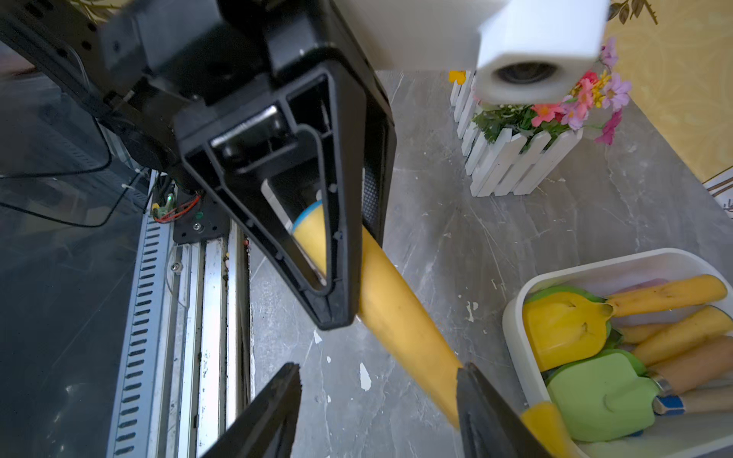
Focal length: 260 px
How far are you from the storage box located at (516,317)? Measure from the fingertips. 9.0 inches
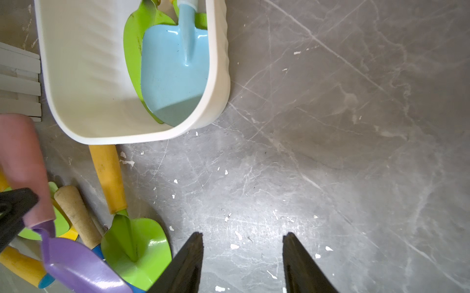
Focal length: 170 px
How far are you from the light-blue shovel located at (172,75)? Measure from the fingertips. 5.9 inches
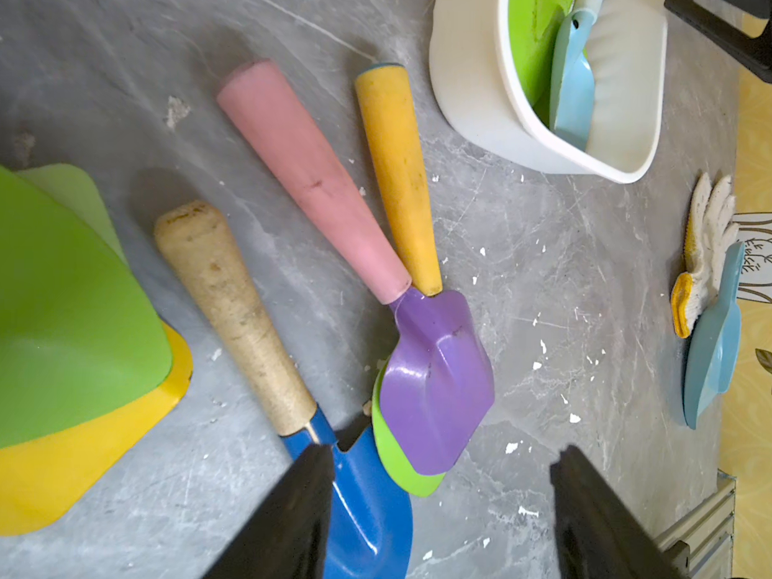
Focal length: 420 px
How far are you from the loose coloured shovels located at (436,381)? Measure from the fingertips. 3.9 inches
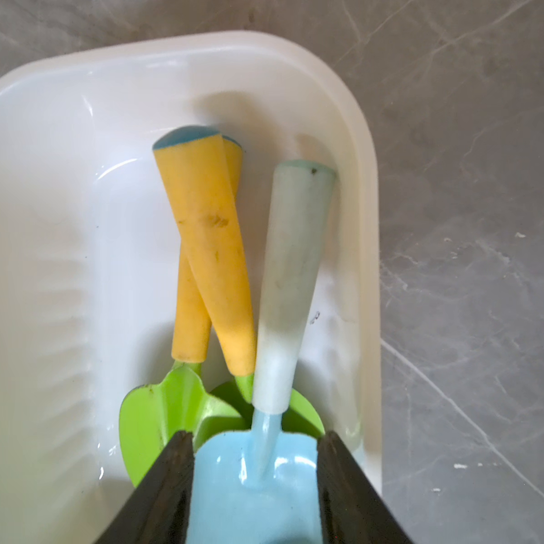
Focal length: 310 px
How far are you from the white glossy rectangular storage box located at (17,283)? Measure from the fingertips. 5.1 inches
